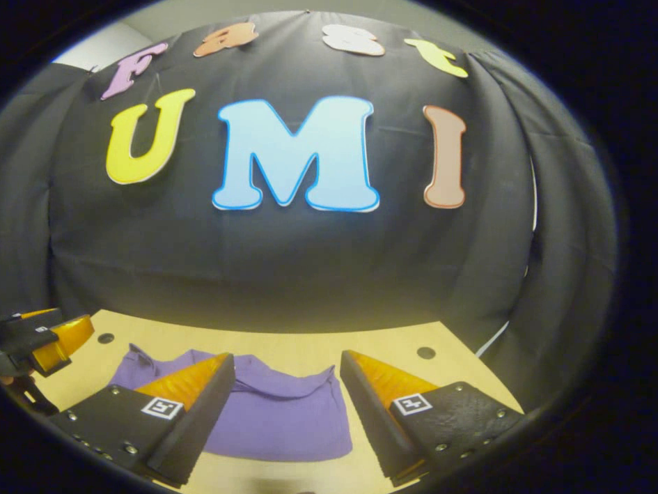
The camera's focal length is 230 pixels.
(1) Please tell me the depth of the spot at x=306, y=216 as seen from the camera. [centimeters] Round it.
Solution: approx. 43 centimeters
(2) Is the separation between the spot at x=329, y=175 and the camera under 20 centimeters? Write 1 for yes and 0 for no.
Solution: 0
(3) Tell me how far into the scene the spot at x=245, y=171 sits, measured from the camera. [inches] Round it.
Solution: approx. 16 inches
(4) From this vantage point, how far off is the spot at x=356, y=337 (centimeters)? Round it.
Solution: approx. 49 centimeters
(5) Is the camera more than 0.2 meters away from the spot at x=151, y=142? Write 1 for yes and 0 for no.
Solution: 1
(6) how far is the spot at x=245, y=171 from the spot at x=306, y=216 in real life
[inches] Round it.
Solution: approx. 6 inches
